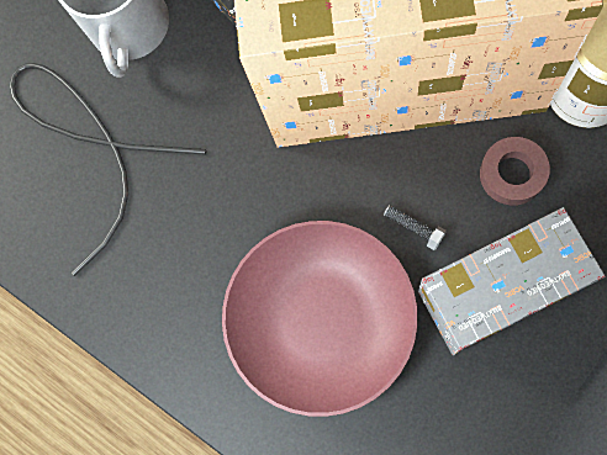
- 3D distance between the box at pixel (417, 43) and point (420, 100): 10.9 cm
- distance from camera to the box at pixel (417, 43): 56.0 cm
- point (31, 158) depth: 76.9 cm
- range to point (214, 204): 73.8 cm
- more distant of point (33, 118) / point (420, 100): point (33, 118)
